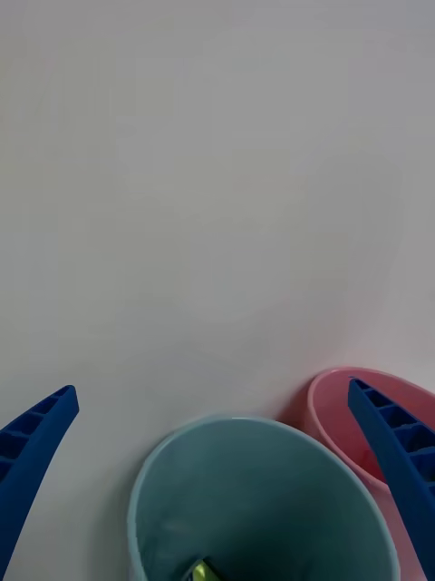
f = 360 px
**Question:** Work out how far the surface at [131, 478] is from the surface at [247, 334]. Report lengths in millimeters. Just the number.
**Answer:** 139

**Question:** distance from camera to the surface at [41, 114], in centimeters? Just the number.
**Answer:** 14.1

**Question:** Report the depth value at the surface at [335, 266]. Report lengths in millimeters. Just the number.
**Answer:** 309

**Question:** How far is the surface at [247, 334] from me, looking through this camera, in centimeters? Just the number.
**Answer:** 27.7

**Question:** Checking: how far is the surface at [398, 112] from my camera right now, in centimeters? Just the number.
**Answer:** 27.1

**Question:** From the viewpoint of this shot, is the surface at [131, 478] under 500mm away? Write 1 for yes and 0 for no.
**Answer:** 1

